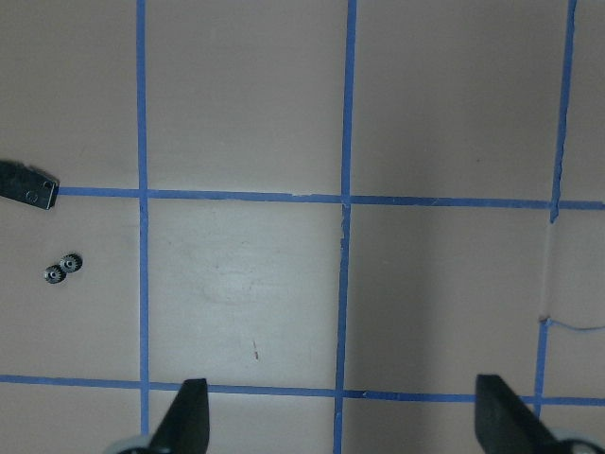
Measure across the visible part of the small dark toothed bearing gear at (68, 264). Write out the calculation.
Real size ≈ 2.6 cm
Edges: (61, 268), (81, 258)
Apparent size = √((81 − 61)² + (268 − 258)²) = 22 px
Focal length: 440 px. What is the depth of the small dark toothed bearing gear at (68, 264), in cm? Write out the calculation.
Distance = focal length × real size / apparent size = 440 × 2.6 / 22 = 52.0 cm
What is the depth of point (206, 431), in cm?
14.4
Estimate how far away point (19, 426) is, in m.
0.555
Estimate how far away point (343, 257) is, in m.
0.521
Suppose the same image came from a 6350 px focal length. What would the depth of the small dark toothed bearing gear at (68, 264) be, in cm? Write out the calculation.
Distance = focal length × real size / apparent size = 6350 × 2.6 / 22 = 750.5 cm
